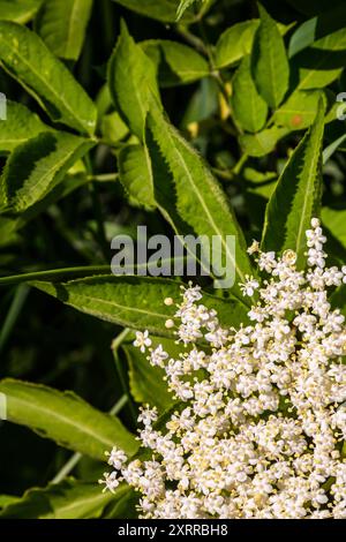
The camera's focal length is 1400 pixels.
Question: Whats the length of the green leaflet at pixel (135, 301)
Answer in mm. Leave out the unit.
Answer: 78

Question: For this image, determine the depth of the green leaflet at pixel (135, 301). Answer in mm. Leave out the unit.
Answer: 504

